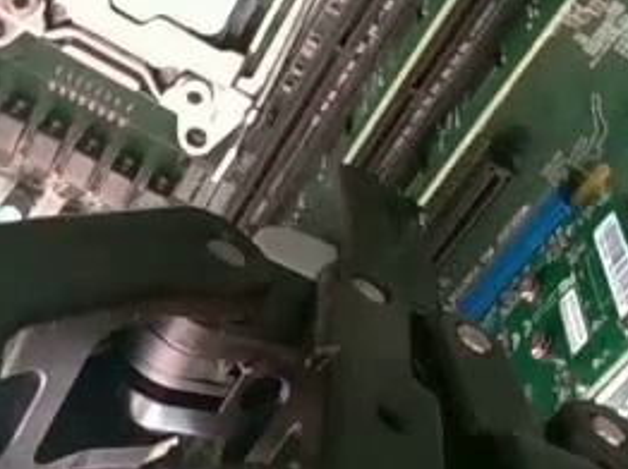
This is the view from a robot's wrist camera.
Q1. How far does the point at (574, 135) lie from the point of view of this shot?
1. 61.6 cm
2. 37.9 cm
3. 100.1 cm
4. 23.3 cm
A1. 4

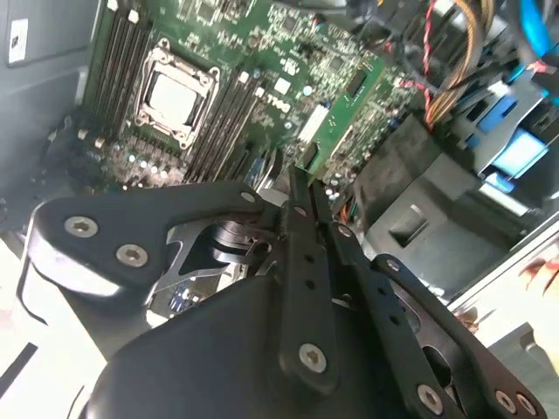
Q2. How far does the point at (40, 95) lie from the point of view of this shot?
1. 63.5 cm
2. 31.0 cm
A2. 2

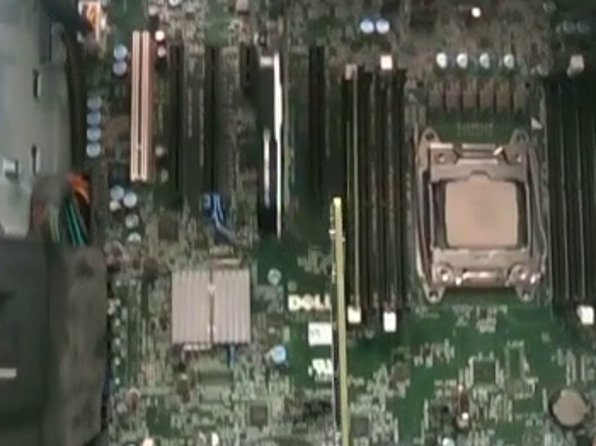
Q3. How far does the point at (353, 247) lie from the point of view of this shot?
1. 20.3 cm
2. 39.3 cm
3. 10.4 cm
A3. 2

